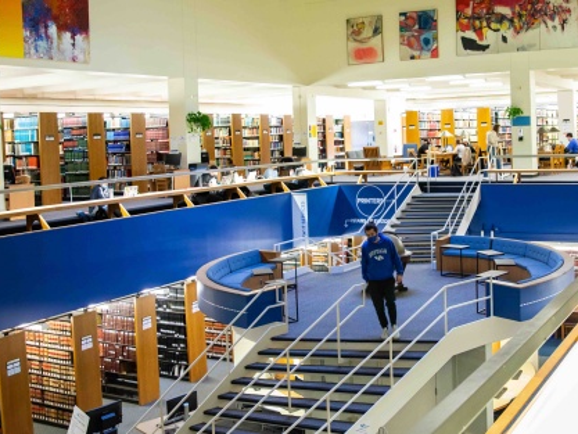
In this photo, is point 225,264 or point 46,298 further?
point 225,264

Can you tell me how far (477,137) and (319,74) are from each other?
979 cm

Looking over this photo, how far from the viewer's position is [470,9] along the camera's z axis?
63.9 feet

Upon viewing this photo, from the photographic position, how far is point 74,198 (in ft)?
58.8

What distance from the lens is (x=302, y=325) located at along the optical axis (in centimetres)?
1147

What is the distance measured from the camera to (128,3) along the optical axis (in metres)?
16.4

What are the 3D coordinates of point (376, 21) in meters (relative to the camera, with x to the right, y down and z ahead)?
(2.18, -4.88, 20.74)

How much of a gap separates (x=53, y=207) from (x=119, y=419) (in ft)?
11.9

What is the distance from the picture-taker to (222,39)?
1899 centimetres

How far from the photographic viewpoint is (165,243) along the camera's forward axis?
13.5 m

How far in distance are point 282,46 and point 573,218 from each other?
8.73m

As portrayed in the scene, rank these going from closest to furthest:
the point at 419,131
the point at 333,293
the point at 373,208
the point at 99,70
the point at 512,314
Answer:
the point at 512,314 → the point at 333,293 → the point at 99,70 → the point at 373,208 → the point at 419,131

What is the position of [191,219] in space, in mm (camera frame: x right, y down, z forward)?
(-1613, 46, 13998)

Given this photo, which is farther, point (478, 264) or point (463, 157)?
point (463, 157)

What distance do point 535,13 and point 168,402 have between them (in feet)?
42.0

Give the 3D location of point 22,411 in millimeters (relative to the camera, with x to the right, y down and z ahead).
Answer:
(-3559, 2600, 11367)

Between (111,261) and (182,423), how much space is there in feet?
10.0

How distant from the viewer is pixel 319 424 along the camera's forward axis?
30.1 feet

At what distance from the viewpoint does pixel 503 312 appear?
10.8 meters

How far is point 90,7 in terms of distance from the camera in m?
15.5

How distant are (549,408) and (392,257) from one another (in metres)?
7.51

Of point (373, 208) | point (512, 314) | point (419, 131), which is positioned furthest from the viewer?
point (419, 131)

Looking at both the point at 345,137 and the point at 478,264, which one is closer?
the point at 478,264
